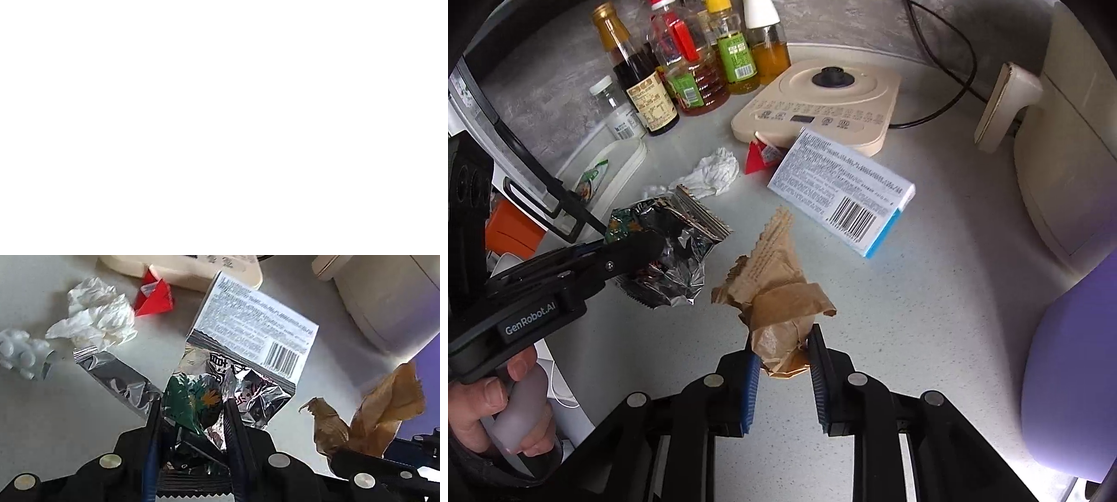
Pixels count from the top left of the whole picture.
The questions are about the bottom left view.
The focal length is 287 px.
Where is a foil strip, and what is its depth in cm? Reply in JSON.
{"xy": [118, 380], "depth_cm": 17.0}
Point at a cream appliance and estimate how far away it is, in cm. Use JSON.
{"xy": [425, 257], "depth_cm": 24.3}
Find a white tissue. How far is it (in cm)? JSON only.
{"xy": [95, 317], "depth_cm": 20.5}
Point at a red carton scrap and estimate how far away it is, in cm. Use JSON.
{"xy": [154, 297], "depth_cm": 22.9}
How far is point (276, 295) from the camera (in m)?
0.327
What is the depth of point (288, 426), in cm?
22.5
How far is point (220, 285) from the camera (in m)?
0.232
